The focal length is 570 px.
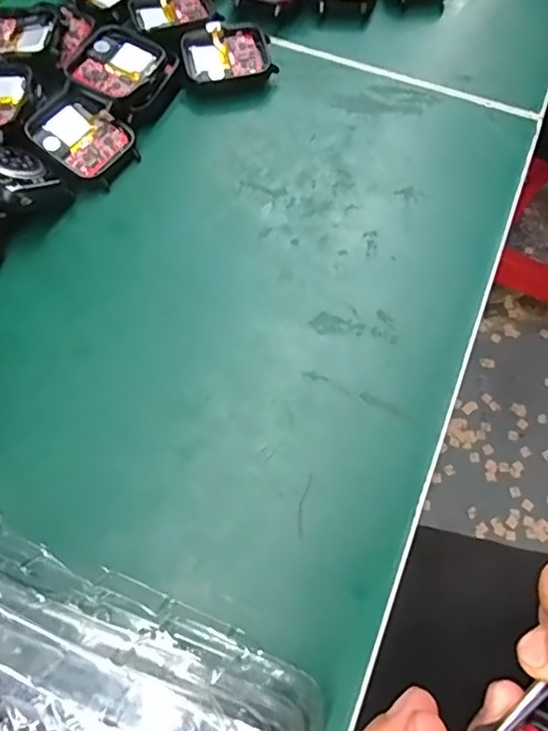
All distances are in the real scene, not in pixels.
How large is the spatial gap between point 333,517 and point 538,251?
1.07 meters

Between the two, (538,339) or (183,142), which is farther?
(538,339)

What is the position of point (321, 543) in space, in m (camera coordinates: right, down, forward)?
(0.017, 0.065, 0.208)

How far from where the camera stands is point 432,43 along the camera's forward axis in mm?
308

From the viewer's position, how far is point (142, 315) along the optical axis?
24.5cm

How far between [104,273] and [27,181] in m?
0.05

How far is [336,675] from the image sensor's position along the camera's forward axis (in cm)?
19.2

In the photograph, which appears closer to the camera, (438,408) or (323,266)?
(438,408)

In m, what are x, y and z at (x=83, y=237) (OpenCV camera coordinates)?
(-0.087, -0.058, 0.258)

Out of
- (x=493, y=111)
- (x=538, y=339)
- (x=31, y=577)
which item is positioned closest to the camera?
(x=31, y=577)

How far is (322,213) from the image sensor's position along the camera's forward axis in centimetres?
25.9

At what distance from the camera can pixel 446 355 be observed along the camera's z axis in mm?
233

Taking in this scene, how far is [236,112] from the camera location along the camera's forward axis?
28.6 cm

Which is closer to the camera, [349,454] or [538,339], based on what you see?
[349,454]

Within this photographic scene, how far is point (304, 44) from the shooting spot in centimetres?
30.3

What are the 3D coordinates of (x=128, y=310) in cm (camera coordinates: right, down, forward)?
(-6.3, -2.4, 24.6)

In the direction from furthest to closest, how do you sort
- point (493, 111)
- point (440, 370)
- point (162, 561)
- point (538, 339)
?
1. point (538, 339)
2. point (493, 111)
3. point (440, 370)
4. point (162, 561)

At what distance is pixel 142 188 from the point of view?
268mm

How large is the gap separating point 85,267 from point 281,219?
0.296 feet

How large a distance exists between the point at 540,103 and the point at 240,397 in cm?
21.1

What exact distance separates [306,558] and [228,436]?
55mm

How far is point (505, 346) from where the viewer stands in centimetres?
101.8

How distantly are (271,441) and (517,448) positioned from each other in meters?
0.84
